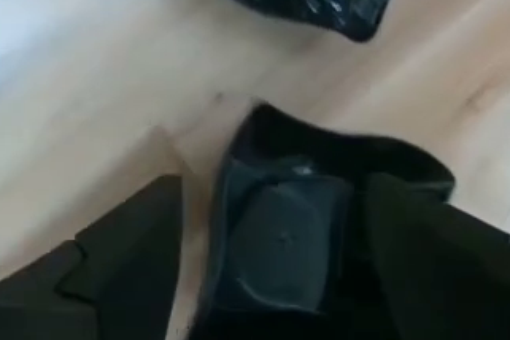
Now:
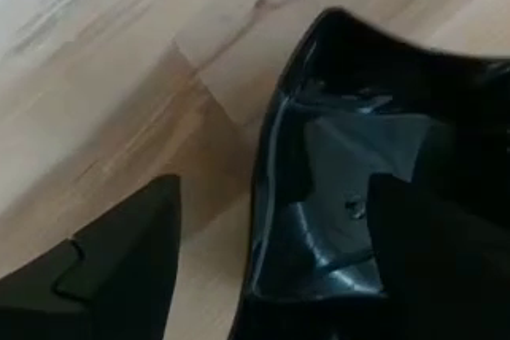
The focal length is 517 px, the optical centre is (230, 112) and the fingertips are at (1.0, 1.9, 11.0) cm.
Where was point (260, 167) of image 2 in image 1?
[216, 209]
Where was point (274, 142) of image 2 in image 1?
[226, 191]
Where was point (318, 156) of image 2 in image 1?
[256, 203]
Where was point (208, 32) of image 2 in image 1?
[183, 115]
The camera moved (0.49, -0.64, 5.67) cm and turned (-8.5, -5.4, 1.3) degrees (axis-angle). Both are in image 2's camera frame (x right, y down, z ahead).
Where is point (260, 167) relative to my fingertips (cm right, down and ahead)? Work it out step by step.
Match in image 1: (216, 209)
Lens distortion: small
Corrected for the turn = (216, 209) rotated by (8.5, 5.4, -1.3) degrees = (266, 131)
Disparity in y = 131 - 167 = -36 px
Pixels from centre = 131 - 112 = 19 px
Depth = (focal length · move down - pixels from centre · move ahead) / disparity = (517 · (-0.64) - 19 · 5.67) / (-36) = (-330.88 - 107.73) / (-36) = -438.61 / (-36) = 12.2 cm
Right of the camera = (x - centre x) · depth / focal length = (260 - 230) · 12.2 / 517 = 0.7 cm
Down from the camera = (y - centre y) · depth / focal length = (167 - 112) · 12.2 / 517 = 1.3 cm
From the fingertips = (right, down, depth) - fingertips = (0.7, 1.3, 12.2) - (1.0, 1.9, 11.0) = (-0.3, -0.6, 1.2) cm
Is that point where the fingertips would close? maybe
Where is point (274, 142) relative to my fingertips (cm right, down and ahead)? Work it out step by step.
Match in image 1: (226, 191)
Lens distortion: small
Corrected for the turn = (226, 191) rotated by (8.5, 5.4, -1.3) degrees = (276, 113)
Disparity in y = 113 - 142 = -29 px
Pixels from centre = 113 - 112 = 1 px
Depth = (focal length · move down - pixels from centre · move ahead) / disparity = (517 · (-0.64) - 1 · 5.67) / (-29) = (-330.88 - 5.67) / (-29) = -336.55 / (-29) = 11.6 cm
Right of the camera = (x - centre x) · depth / focal length = (274 - 230) · 11.6 / 517 = 1.0 cm
Down from the camera = (y - centre y) · depth / focal length = (142 - 112) · 11.6 / 517 = 0.7 cm
From the fingertips = (right, down, depth) - fingertips = (1.0, 0.7, 11.6) - (1.0, 1.9, 11.0) = (0.0, -1.2, 0.6) cm
Is that point where the fingertips would close? maybe
